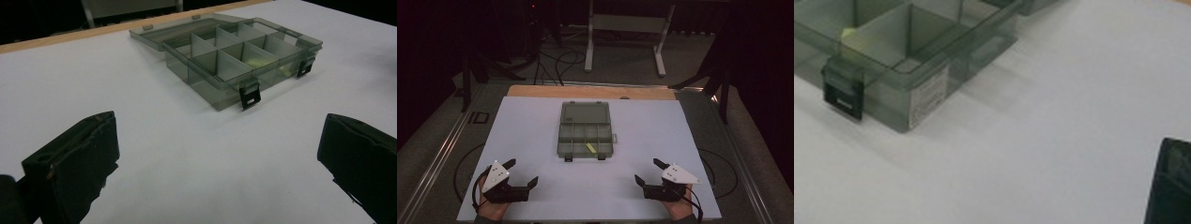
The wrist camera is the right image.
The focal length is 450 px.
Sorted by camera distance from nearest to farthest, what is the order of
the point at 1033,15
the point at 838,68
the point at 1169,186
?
the point at 1169,186
the point at 838,68
the point at 1033,15

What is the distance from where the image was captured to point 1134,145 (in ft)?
0.864

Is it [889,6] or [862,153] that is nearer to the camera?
[862,153]

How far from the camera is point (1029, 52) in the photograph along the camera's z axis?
1.075 feet

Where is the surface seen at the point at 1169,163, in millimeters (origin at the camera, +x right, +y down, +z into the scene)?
(34, 10, 93)

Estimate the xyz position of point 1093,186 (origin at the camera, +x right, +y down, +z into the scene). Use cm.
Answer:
(4.9, 3.8, 23.3)

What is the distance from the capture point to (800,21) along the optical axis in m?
0.262

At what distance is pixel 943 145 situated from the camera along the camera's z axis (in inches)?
9.49

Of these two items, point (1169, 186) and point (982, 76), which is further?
point (982, 76)

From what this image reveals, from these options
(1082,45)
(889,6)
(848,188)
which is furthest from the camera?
(1082,45)

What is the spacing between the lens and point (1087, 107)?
0.284 meters

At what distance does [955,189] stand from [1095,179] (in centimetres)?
7.2

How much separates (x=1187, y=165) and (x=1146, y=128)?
19.5 centimetres

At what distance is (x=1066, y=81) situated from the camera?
304 mm

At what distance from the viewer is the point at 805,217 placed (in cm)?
19.1

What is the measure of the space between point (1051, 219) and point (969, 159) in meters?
0.052

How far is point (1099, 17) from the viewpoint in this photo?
1.249 ft

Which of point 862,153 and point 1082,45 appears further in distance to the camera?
point 1082,45

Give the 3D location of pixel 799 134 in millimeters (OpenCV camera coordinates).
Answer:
(-105, 12, 229)

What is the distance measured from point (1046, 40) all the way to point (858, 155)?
177 millimetres

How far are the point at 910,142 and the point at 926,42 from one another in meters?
0.076

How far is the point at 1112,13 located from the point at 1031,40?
0.290 feet

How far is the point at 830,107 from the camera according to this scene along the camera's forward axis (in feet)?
0.819
